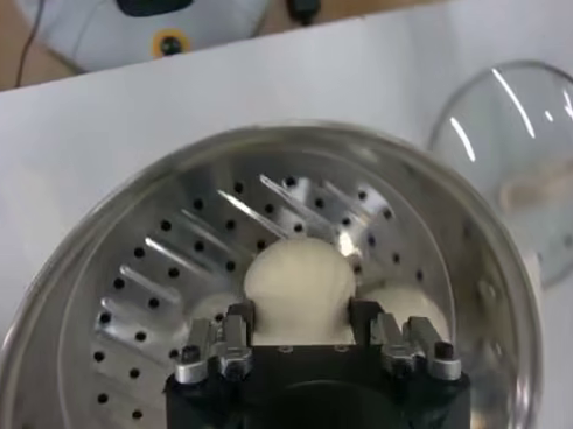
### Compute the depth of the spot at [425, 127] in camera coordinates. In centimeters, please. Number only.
44.9

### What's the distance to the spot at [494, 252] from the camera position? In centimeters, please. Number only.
23.4

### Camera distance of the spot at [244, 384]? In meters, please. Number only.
0.142

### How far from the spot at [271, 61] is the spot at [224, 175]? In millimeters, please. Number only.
206

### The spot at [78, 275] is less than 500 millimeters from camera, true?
Yes

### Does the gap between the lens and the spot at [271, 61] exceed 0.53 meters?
No

